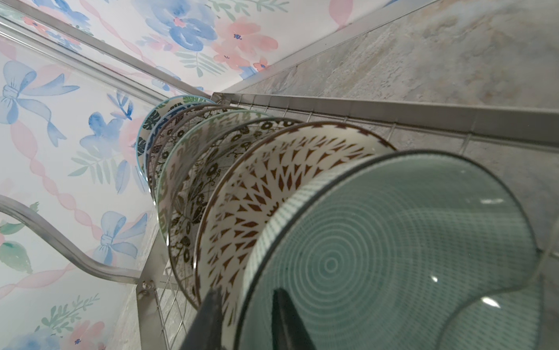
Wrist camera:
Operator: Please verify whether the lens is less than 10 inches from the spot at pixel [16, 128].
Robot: No.
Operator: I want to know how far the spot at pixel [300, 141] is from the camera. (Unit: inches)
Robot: I'd say 4.9 inches.
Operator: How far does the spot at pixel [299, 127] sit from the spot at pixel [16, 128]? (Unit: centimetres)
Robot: It comes to 77.3 centimetres.
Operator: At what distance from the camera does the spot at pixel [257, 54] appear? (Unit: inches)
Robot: Close to 16.6 inches.
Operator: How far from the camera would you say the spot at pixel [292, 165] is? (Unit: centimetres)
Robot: Estimated at 12.8 centimetres.
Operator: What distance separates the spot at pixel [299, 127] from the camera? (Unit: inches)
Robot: 4.7 inches.
